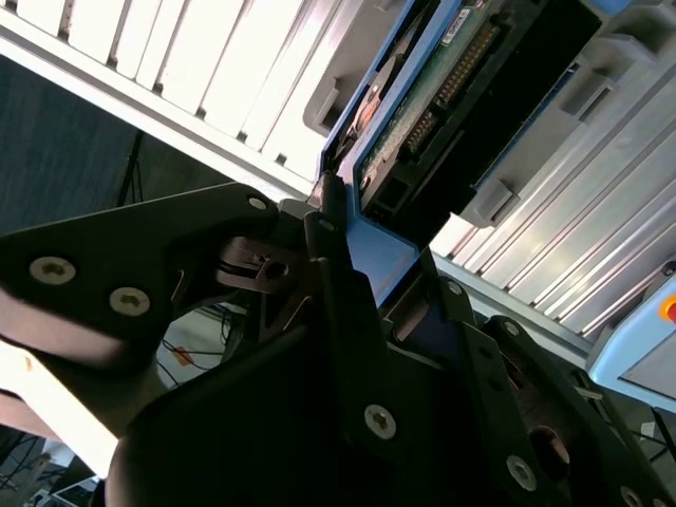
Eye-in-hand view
What's the depth to pixel 388,19? Measure in mm. Format: JSON
Answer:
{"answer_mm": 317}
In terms of depth, which comes first from the camera: pixel 405,283 or pixel 579,86? Format: JSON
Answer:
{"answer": "pixel 405,283"}
Quick one: depth of pixel 551,288? Measure in mm. Format: JSON
Answer:
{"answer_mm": 454}
Quick one: depth of pixel 164,158? Measure in mm. Format: JSON
Answer:
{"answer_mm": 1214}
How far does the camera sit from pixel 141,397? Measure in mm. Format: JSON
Answer:
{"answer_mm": 68}
Camera distance of pixel 539,61? Measure in mm. Format: JSON
Answer:
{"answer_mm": 106}
how far is it pixel 388,19 to pixel 579,86
Measure in mm. Format: JSON
Answer:
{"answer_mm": 164}
